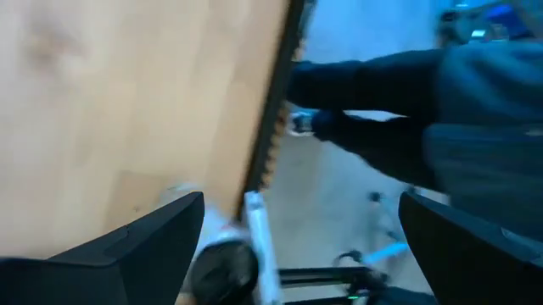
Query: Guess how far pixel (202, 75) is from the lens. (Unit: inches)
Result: 12.2 inches
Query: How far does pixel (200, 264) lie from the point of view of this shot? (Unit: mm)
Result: 175 millimeters
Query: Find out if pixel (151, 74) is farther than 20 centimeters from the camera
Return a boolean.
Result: True
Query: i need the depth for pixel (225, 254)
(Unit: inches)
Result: 7.2 inches
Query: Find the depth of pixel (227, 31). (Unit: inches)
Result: 12.4 inches
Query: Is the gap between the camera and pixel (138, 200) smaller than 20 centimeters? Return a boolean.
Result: False
